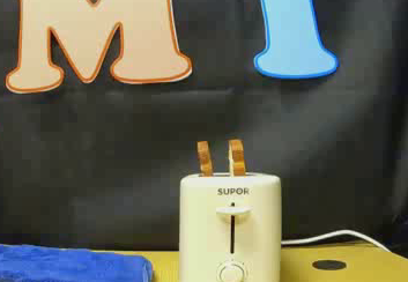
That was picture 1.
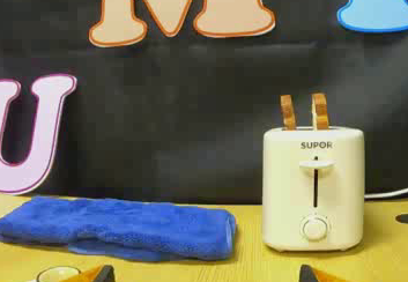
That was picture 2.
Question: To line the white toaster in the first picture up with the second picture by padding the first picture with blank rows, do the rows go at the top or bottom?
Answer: bottom

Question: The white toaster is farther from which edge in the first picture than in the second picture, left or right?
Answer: right

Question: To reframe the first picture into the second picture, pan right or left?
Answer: left

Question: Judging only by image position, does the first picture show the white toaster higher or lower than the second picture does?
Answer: lower

